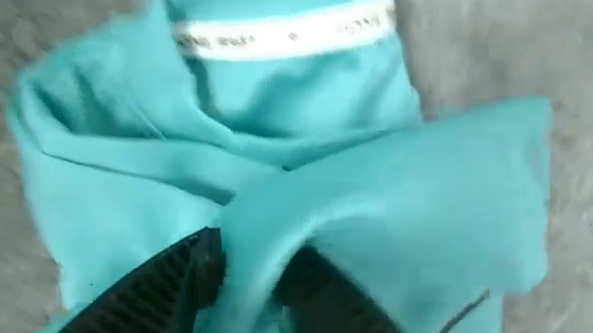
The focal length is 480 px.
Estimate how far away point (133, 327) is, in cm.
9.4
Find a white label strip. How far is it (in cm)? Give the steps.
Position in the image: (280, 35)
Opposite edges: (178, 48), (395, 15)
Span in pixels = √((395 − 178)² + (48 − 15)²) = 219 px
Actual span ≈ 6.7 cm
Distance = focal length × actual span / span in pixels = 480 × 6.7 / 219 = 14.7 cm
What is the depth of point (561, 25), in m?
0.16
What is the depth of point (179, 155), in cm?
14.7
